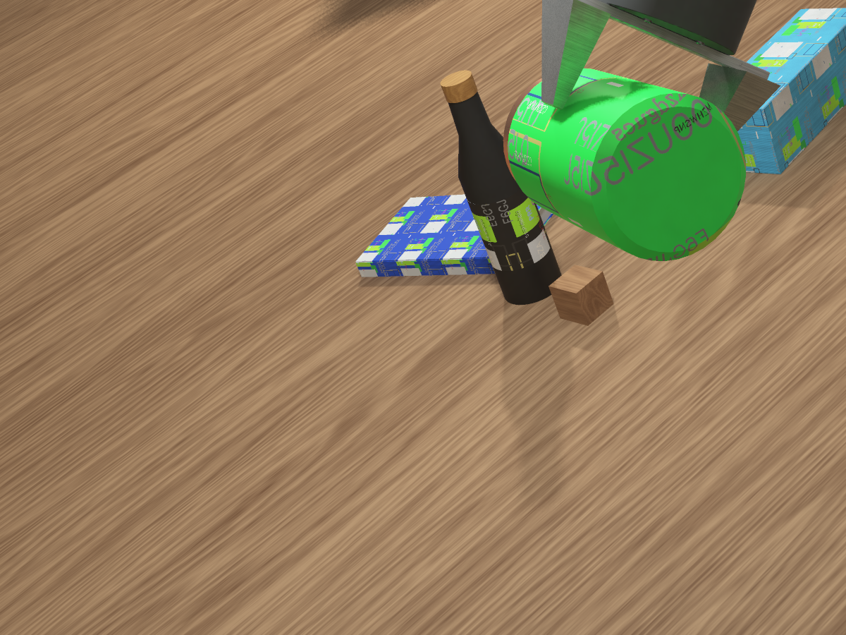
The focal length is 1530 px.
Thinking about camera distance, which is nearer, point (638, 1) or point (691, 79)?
point (638, 1)

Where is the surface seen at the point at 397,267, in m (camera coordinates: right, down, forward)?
(-0.027, -0.052, 1.608)

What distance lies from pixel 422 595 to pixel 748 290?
42.0cm

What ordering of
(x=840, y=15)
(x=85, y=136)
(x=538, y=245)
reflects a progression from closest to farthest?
(x=538, y=245) < (x=840, y=15) < (x=85, y=136)

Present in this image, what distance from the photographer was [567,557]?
1.148 meters

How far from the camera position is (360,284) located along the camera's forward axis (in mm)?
1629

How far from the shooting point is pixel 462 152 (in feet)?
4.628

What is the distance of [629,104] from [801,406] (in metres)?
0.503

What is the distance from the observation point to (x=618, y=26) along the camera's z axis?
197.4cm

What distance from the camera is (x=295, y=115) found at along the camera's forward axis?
2.113m

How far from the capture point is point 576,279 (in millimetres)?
1408

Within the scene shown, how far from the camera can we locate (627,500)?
3.865 ft

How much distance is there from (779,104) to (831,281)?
0.242 m

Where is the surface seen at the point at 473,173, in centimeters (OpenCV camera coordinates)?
(4.6, -13.2, 140.9)

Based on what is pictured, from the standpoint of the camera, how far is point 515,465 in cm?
126.6

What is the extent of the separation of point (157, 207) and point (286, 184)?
7.82 inches

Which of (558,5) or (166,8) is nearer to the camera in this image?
(558,5)
